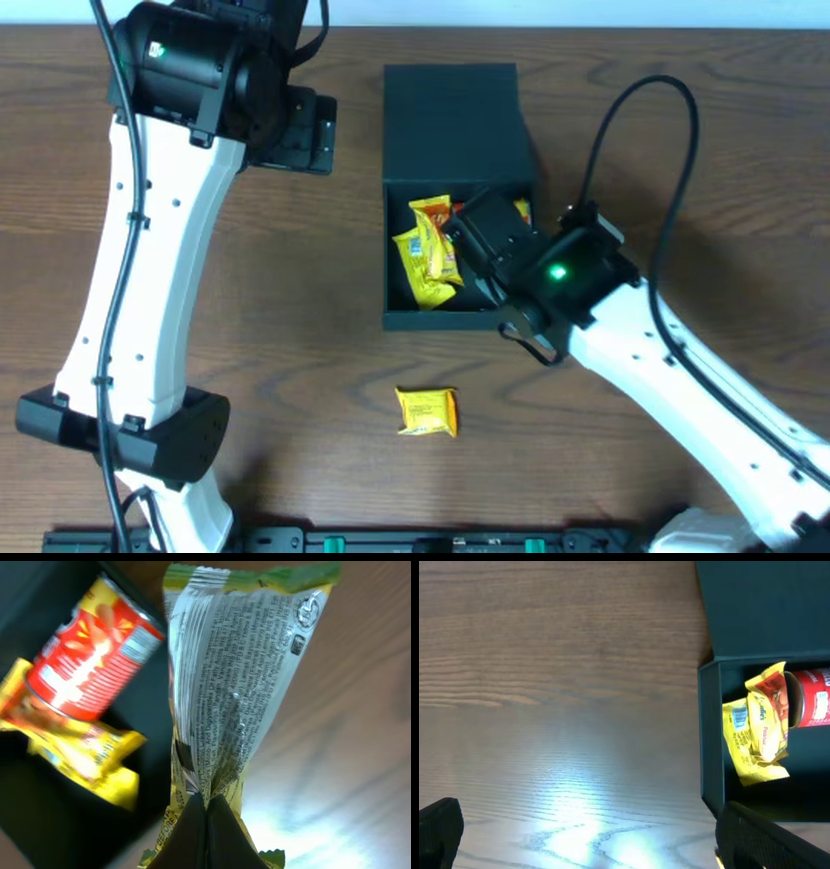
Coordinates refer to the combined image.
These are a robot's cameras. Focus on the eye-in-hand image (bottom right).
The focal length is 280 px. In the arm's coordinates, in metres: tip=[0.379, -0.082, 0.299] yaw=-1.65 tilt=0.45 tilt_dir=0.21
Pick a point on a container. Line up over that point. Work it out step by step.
Container: pixel (709, 749)
Going straight down, the gripper lands at: (614, 732)
Error right in the image ≈ 0.121 m
Error up in the image ≈ -0.016 m
Image right, in the arm's axes = (cos(yaw), sin(yaw)) = (cos(-1.65), sin(-1.65)) = (-0.079, -0.997)
Image up, in the arm's axes = (-sin(yaw), cos(yaw)) = (0.997, -0.079)
Move = error right × image right + error up × image up = 0.121 × (-0.079, -0.997) + (-0.016) × (0.997, -0.079) = (-0.026, -0.119) m
New position = tip + move = (0.379, -0.082) + (-0.026, -0.119) = (0.353, -0.201) m
Distance to move = √((-0.026)² + (-0.119)²) = 0.122 m
Lined up before the move (within 0.02 m)? 0.122 ≥ 0.02, so no
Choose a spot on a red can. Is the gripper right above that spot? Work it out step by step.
Red can: pixel (825, 697)
Going straight down, the gripper lands at: (614, 732)
Error right in the image ≈ 0.226 m
Error up in the image ≈ 0.050 m
Image right, in the arm's axes = (cos(yaw), sin(yaw)) = (cos(-1.65), sin(-1.65)) = (-0.079, -0.997)
Image up, in the arm's axes = (-sin(yaw), cos(yaw)) = (0.997, -0.079)
Move = error right × image right + error up × image up = 0.226 × (-0.079, -0.997) + 0.050 × (0.997, -0.079) = (0.032, -0.229) m
New position = tip + move = (0.379, -0.082) + (0.032, -0.229) = (0.411, -0.311) m
Distance to move = √(0.032² + (-0.229)²) = 0.231 m
Lined up (within 0.02 m)? 0.231 ≥ 0.02, so no
